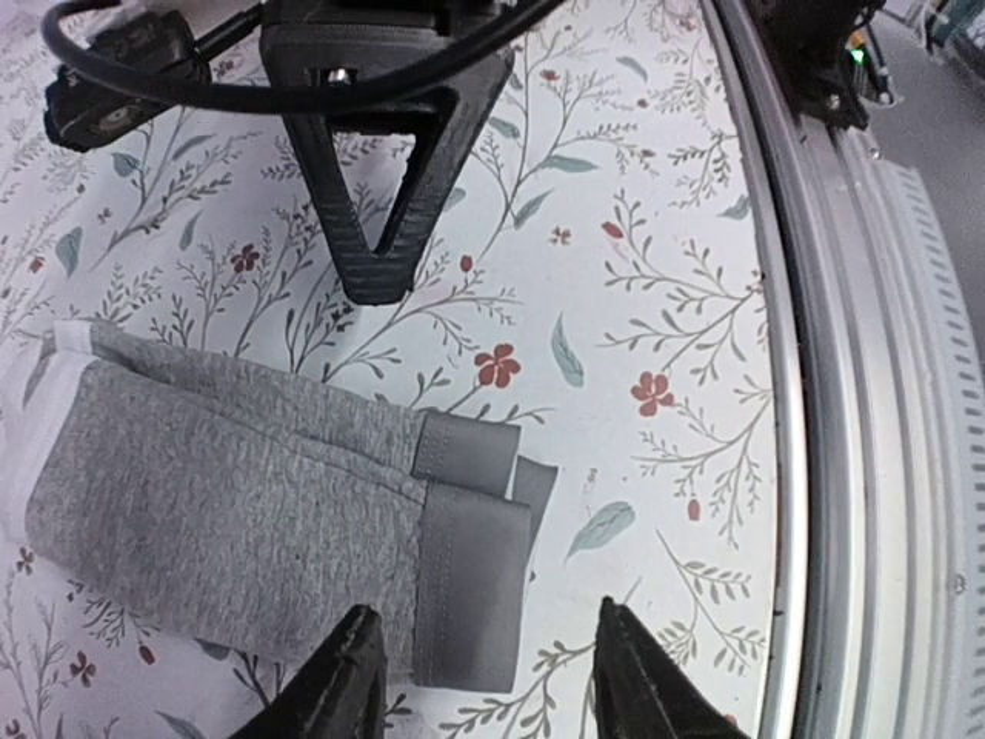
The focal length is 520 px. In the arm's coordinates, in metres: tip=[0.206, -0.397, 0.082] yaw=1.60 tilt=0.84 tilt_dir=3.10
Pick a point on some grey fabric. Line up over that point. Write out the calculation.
Grey fabric: pixel (477, 535)
Going straight down, the gripper lands at: (476, 608)
Gap right in the picture ≈ 0.001 m
Gap up in the picture ≈ 0.022 m
Picture right, in the arm's axes = (cos(yaw), sin(yaw)) = (cos(1.60), sin(1.60)) = (-0.029, 1.000)
Picture up, in the arm's axes = (-sin(yaw), cos(yaw)) = (-1.000, -0.029)
Move = gap right × picture right + gap up × picture up = 0.001 × (-0.029, 1.000) + 0.022 × (-1.000, -0.029) = (-0.022, 0.000) m
Target = tip + move = (0.206, -0.397) + (-0.022, 0.000) = (0.184, -0.397) m
Length of the move = √((-0.022)² + 0.000²) = 0.022 m
Lined up before the move (within 0.02 m)? 0.022 ≥ 0.02, so no
